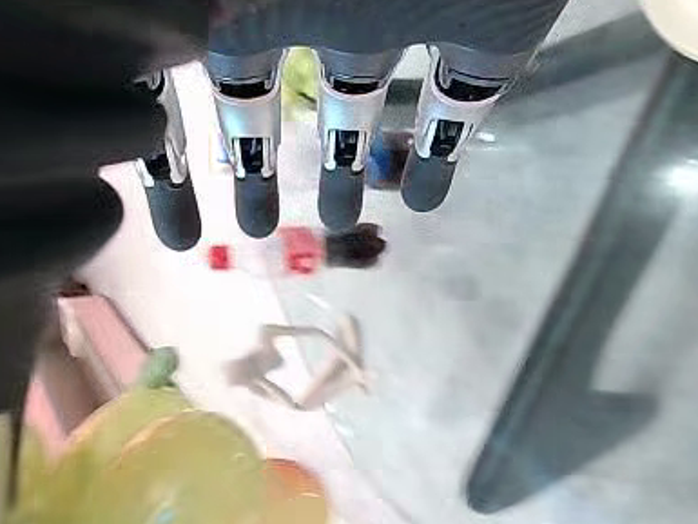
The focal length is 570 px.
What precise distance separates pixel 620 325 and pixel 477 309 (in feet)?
0.504

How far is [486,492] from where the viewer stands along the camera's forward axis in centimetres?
67.7

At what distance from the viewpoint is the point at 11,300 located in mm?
55

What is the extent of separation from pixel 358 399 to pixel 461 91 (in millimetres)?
710

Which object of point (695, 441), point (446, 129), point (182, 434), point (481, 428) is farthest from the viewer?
point (481, 428)

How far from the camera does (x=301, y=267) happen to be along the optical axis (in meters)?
0.668

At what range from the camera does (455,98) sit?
0.153 m

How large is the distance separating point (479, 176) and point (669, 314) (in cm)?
22.5

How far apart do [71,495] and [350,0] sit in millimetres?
101

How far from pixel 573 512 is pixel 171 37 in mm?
652

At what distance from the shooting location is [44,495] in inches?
4.19

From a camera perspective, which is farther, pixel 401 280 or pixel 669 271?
pixel 401 280

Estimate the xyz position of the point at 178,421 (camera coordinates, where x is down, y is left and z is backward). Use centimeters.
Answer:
(3.3, 3.5, -11.2)

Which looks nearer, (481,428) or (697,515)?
(697,515)

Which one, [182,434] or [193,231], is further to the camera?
[193,231]

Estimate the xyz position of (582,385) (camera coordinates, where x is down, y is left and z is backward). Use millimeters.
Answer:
(120, -225, -564)

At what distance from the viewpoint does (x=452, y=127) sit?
168 mm

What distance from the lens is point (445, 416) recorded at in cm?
71.2

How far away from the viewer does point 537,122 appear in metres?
0.578

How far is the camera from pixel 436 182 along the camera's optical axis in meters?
0.193

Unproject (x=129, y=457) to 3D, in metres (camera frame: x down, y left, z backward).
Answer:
(0.038, 0.043, -0.106)

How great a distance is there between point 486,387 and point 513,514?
154 mm

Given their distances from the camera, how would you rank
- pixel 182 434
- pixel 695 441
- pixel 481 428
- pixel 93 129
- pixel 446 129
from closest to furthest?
pixel 93 129 < pixel 182 434 < pixel 446 129 < pixel 695 441 < pixel 481 428
